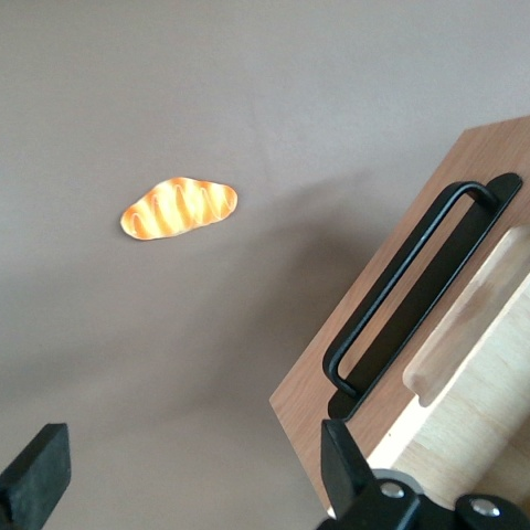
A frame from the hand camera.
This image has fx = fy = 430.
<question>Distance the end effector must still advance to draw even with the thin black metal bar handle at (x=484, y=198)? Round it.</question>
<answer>Roughly 14 cm</answer>
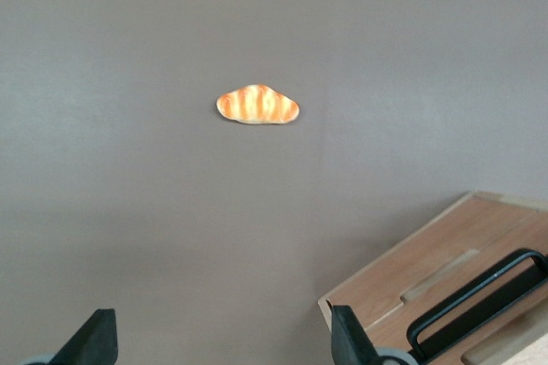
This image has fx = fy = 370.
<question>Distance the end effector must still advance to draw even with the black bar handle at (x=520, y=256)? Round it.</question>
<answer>Roughly 21 cm</answer>
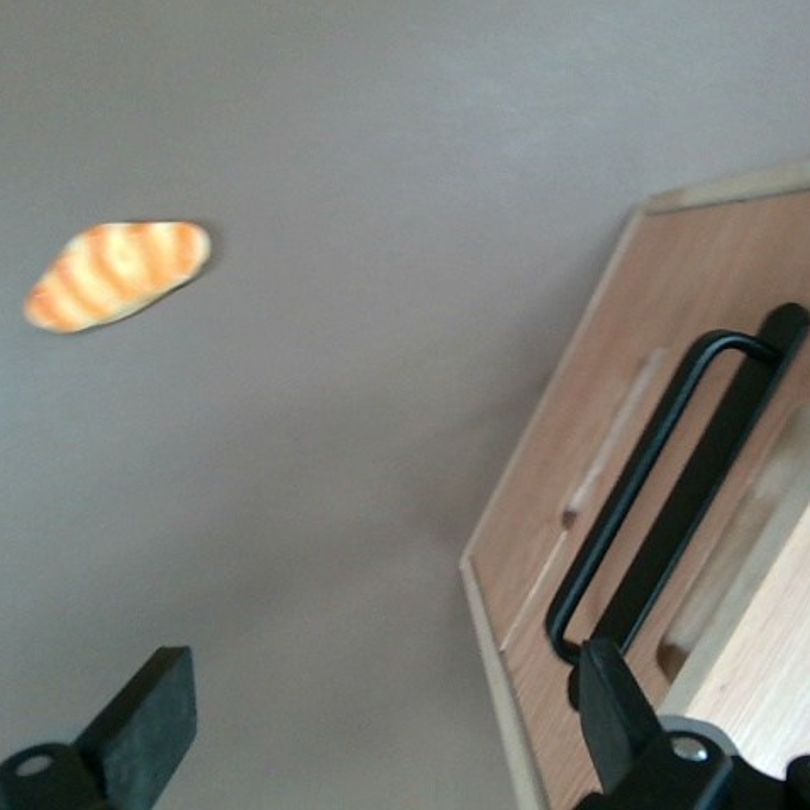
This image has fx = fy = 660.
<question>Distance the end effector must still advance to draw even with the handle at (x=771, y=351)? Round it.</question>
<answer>Roughly 12 cm</answer>
